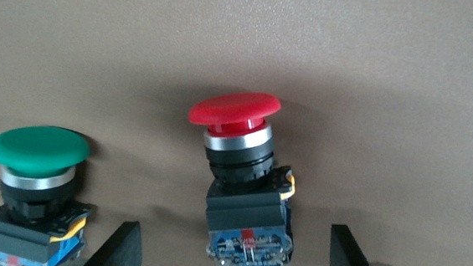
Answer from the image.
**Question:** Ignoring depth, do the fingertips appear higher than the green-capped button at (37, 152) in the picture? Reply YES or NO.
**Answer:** NO.

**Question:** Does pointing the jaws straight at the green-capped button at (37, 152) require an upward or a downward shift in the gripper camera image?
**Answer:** Camera frame says up.

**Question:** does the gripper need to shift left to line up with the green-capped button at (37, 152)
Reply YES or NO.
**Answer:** YES

